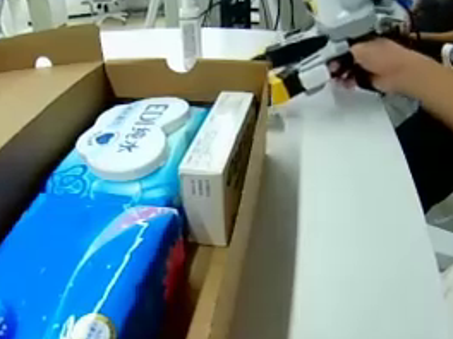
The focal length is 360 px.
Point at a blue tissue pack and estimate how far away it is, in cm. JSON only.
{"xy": [66, 303], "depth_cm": 15.9}
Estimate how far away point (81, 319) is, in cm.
15.3
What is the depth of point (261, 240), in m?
0.261
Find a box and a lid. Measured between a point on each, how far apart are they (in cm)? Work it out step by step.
Box: at (210, 172), depth ≈ 21.6 cm
Lid: at (122, 154), depth ≈ 24.5 cm
Gap in the image plane ≈ 6.0 cm
Depth gap = 24.5 − 21.6 = 2.9 cm
Distance = √(gap in the image plane² + depth gap²) = √(6.0² + 2.9²) = 6.7 cm
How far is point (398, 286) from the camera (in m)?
0.216
